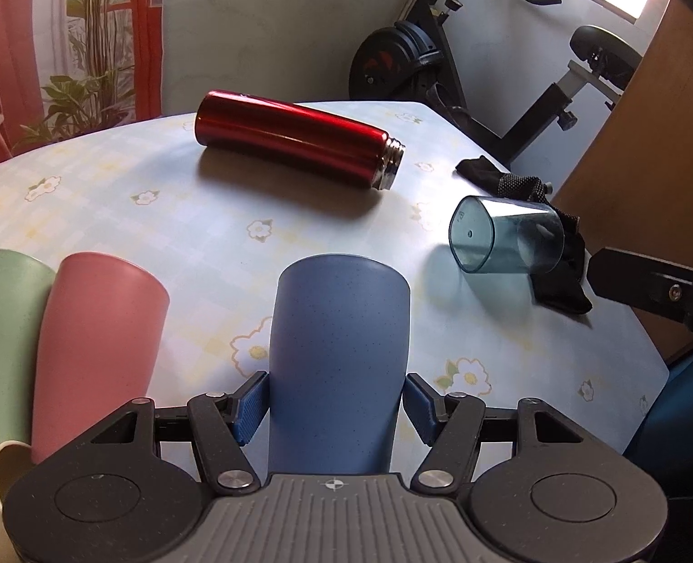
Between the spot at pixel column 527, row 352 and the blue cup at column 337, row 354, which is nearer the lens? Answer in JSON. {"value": "blue cup at column 337, row 354"}
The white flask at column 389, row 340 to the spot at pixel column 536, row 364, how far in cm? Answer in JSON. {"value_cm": null}
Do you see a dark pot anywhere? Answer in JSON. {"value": false}
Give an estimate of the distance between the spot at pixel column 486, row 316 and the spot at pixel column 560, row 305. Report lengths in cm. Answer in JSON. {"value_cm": 10.6}
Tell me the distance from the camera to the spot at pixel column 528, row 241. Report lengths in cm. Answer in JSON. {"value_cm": 25.4}
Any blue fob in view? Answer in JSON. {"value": false}
